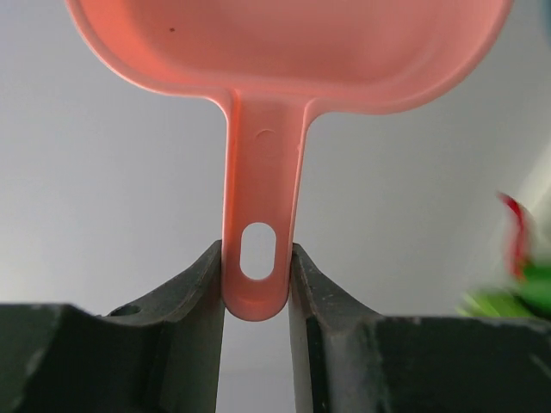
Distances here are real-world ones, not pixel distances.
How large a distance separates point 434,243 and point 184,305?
1.859 feet

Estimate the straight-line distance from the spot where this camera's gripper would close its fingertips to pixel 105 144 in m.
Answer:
0.343

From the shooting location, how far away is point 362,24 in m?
0.118

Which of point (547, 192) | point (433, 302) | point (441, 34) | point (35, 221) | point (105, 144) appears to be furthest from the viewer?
point (433, 302)

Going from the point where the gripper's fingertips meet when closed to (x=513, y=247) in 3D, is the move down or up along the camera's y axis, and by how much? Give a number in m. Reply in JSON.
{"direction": "down", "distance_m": 0.030}

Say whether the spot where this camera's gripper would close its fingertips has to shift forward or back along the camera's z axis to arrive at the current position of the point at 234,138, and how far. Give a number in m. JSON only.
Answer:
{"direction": "back", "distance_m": 0.038}

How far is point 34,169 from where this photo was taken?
417 millimetres

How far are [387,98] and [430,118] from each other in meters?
0.376

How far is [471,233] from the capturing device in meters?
0.563

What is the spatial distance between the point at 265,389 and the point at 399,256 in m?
0.357

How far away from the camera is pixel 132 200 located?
0.455m

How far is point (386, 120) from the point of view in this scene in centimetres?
42.8

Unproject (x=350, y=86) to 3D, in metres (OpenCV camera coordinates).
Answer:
(0.026, -0.042, 0.116)

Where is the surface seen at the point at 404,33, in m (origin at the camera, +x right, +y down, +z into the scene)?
(0.045, -0.061, 0.116)

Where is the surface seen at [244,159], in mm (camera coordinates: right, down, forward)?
(-10, -17, 114)

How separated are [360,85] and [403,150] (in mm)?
371

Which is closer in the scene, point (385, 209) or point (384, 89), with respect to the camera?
point (384, 89)

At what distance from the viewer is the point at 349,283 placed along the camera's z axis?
59.5cm

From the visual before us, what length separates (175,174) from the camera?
44.0 cm

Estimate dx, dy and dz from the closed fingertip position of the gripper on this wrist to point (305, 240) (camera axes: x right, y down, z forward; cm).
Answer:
(5.4, 3.2, 37.6)

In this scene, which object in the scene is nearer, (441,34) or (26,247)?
(441,34)

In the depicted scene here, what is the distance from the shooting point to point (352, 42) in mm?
120

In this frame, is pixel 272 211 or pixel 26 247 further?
pixel 26 247

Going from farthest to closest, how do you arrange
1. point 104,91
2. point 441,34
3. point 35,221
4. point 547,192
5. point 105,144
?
point 547,192 → point 35,221 → point 105,144 → point 104,91 → point 441,34

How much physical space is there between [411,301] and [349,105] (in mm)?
626

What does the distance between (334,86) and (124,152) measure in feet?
1.206

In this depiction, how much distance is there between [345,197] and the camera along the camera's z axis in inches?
19.20
